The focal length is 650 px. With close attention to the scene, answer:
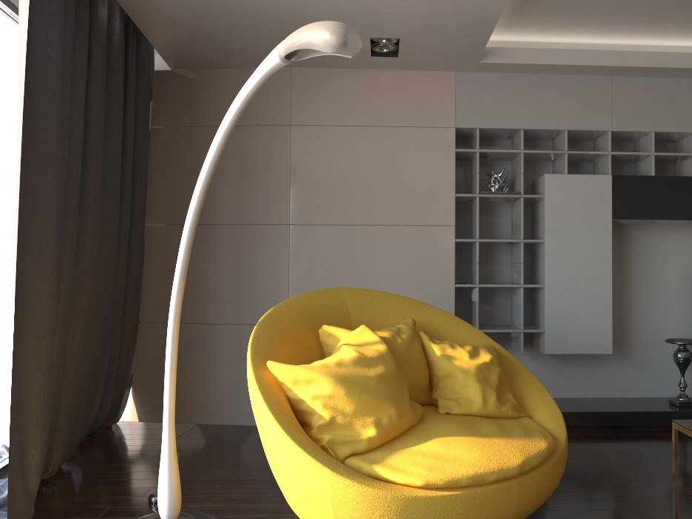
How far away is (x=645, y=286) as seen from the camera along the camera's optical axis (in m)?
4.83

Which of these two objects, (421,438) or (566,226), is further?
(566,226)

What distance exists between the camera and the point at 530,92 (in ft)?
14.8

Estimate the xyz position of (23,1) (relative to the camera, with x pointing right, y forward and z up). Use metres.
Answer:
(-1.31, 2.81, 1.06)

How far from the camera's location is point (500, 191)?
16.0ft

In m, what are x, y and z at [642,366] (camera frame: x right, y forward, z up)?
(2.29, 4.82, -0.83)

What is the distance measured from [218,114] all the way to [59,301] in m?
1.87

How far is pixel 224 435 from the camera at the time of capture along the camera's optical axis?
438cm

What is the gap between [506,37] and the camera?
4.34 meters

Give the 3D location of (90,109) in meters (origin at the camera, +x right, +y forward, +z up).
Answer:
(-1.35, 3.63, 0.80)

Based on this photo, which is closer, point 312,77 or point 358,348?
point 358,348

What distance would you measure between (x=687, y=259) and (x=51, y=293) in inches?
170

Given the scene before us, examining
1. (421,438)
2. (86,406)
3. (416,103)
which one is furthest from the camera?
(416,103)

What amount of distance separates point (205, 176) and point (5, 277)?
184cm

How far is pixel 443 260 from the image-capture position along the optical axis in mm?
4534

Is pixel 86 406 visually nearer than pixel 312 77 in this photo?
Yes

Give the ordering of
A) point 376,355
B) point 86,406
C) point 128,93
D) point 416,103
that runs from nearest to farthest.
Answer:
point 376,355 → point 86,406 → point 128,93 → point 416,103

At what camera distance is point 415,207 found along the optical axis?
4.54m

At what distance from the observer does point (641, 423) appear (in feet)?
14.3

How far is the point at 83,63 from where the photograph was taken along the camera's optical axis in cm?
346

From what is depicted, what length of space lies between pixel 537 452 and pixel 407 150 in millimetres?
2548

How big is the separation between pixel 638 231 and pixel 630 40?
1.45 metres

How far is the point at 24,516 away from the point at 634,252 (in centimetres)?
420
